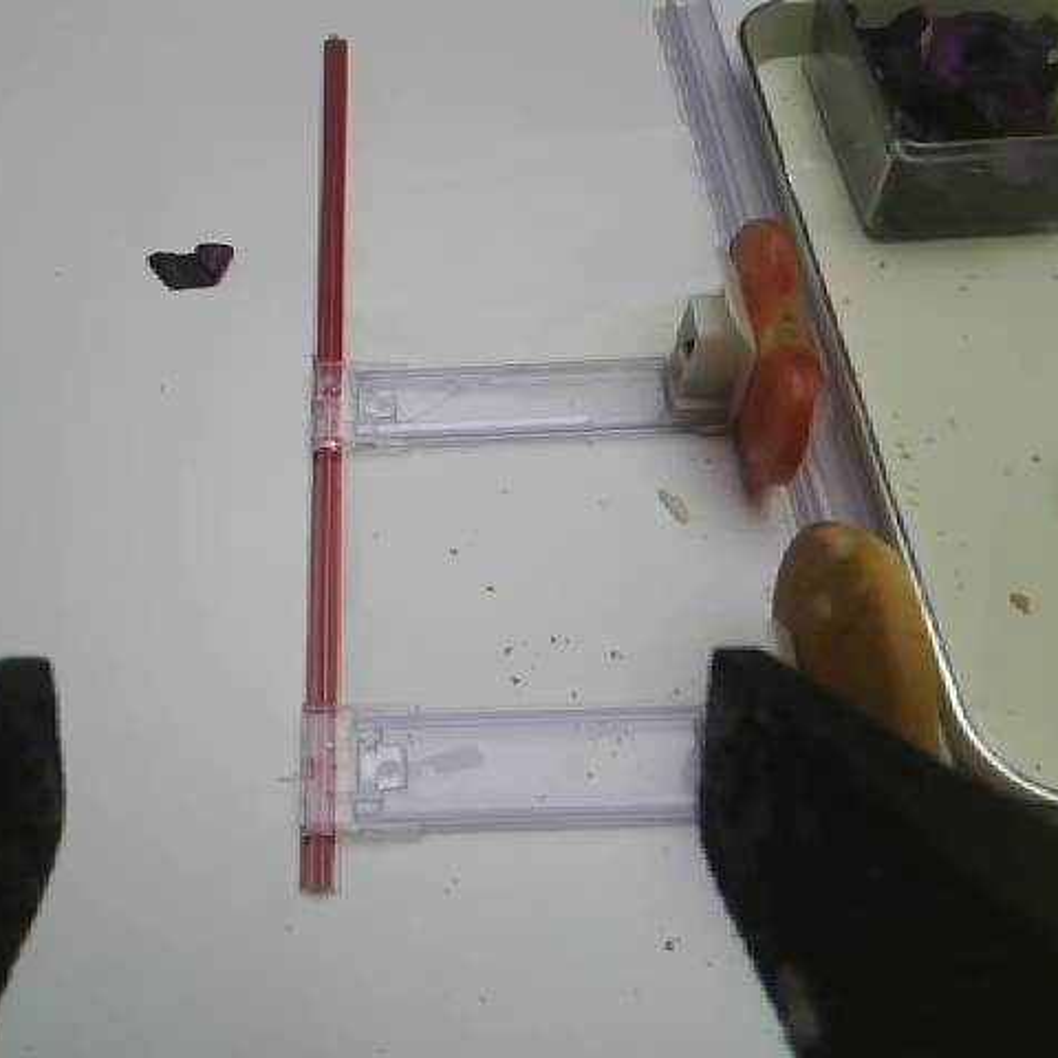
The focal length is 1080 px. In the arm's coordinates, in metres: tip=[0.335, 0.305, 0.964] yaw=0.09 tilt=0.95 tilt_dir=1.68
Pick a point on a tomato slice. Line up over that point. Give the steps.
Tomato slice: at (772, 419)
Going straight down, the gripper lands at: (395, 1001)
Offset right in the image ≈ 0.123 m
Offset up in the image ≈ 0.159 m
Image right, in the arm's axes = (cos(yaw), sin(yaw)) = (cos(0.09), sin(0.09)) = (0.996, 0.090)
Image up, in the arm's axes = (-sin(yaw), cos(yaw)) = (-0.090, 0.996)
Move = offset right × image right + offset up × image up = 0.123 × (0.996, 0.090) + 0.159 × (-0.090, 0.996) = (0.108, 0.169) m
Target = tip + move = (0.335, 0.305) + (0.108, 0.169) = (0.443, 0.474) m
Distance to move = √(0.108² + 0.169²) = 0.201 m
Lined up before the move (within 0.02 m)? 0.201 ≥ 0.02, so no
